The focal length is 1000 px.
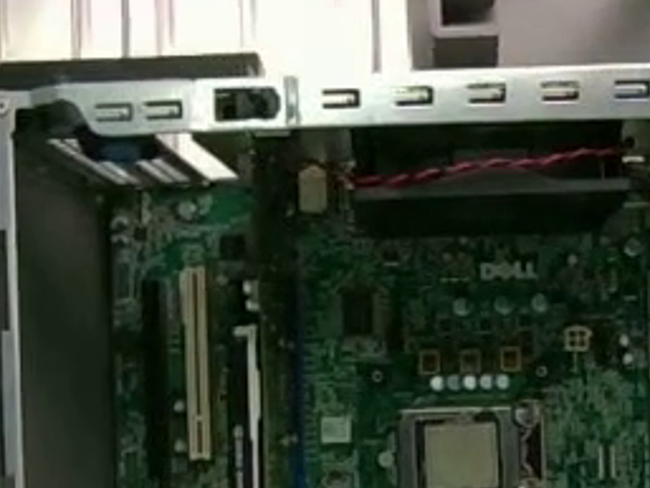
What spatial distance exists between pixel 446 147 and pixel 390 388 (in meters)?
0.165

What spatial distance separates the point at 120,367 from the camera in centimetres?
46.7

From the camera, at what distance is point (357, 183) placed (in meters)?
0.325

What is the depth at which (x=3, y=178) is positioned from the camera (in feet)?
1.072

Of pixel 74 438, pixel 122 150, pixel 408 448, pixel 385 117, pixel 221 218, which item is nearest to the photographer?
pixel 385 117

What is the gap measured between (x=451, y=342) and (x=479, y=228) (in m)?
0.083

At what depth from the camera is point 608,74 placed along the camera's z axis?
30.2 cm

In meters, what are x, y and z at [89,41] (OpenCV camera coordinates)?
(-0.108, -0.093, 0.504)

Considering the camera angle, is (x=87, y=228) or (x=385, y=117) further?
(x=87, y=228)

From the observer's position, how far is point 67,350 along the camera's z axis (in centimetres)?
40.9

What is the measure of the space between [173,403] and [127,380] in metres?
0.024

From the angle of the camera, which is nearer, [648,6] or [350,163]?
[350,163]

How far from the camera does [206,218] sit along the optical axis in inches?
18.61

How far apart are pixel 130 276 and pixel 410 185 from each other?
0.195m

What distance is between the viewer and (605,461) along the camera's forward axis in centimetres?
43.5

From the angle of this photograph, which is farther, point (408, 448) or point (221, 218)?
point (221, 218)

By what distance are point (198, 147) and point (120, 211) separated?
7.9 cm

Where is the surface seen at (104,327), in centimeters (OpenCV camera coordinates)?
(-9.8, 3.9, 46.8)

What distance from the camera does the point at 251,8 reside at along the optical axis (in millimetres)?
497

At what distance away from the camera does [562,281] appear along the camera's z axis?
449 mm

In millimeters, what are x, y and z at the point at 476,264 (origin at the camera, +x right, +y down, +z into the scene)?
(69, 9, 454)

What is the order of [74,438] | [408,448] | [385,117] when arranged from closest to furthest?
1. [385,117]
2. [74,438]
3. [408,448]

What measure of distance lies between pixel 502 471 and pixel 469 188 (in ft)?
0.563
